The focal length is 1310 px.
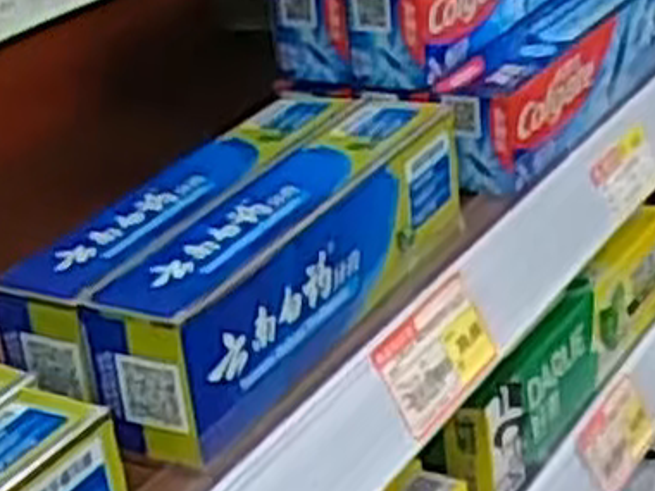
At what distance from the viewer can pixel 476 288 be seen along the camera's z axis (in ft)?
1.729

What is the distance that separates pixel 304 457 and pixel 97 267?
0.093 metres

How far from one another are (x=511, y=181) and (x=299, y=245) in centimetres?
17.0

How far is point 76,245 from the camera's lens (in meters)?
0.442

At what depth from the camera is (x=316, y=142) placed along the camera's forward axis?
51.3 centimetres

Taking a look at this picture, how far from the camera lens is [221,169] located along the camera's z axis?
1.609 feet

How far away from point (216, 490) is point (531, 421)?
27.9 centimetres

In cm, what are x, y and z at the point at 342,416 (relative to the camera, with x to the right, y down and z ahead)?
(0.5, 5.9, 45.3)

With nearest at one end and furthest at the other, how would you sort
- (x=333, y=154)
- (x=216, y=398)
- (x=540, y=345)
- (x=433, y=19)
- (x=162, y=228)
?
(x=216, y=398) → (x=162, y=228) → (x=333, y=154) → (x=433, y=19) → (x=540, y=345)

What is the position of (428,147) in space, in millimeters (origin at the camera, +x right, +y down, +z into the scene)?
(39, -38, 516)

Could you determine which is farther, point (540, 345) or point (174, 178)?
point (540, 345)

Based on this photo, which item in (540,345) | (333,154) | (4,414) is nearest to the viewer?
(4,414)

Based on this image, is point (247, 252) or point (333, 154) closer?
point (247, 252)

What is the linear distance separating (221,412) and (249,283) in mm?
42

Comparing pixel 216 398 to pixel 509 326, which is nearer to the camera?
pixel 216 398

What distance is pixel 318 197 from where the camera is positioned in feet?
1.520

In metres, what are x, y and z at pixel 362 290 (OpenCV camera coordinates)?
(0.013, 0.016, 0.478)

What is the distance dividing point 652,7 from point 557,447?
0.769ft

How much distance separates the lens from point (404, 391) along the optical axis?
0.477m

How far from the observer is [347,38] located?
1.924ft

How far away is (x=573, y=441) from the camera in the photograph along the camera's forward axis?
26.37 inches

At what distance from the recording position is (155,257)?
17.05 inches

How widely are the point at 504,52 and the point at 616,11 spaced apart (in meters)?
0.070
